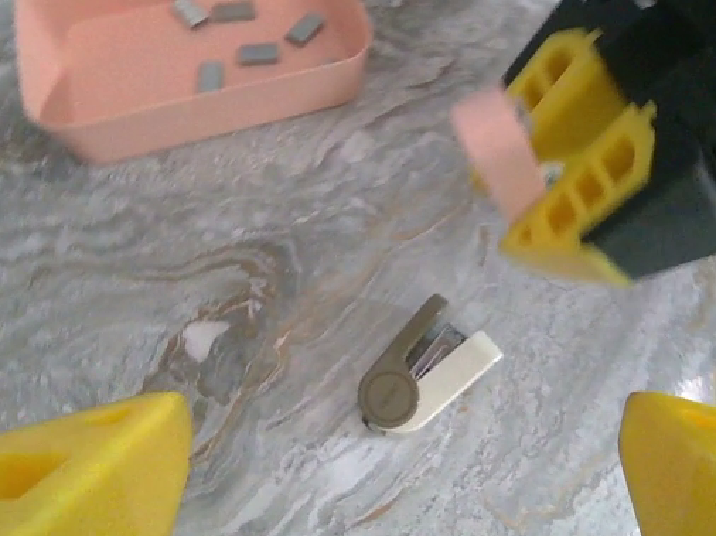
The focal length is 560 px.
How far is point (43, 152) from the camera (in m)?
0.310
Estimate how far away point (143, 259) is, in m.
0.283
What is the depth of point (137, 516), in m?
0.076
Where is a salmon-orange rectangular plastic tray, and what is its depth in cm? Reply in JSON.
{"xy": [109, 62], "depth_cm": 34.0}
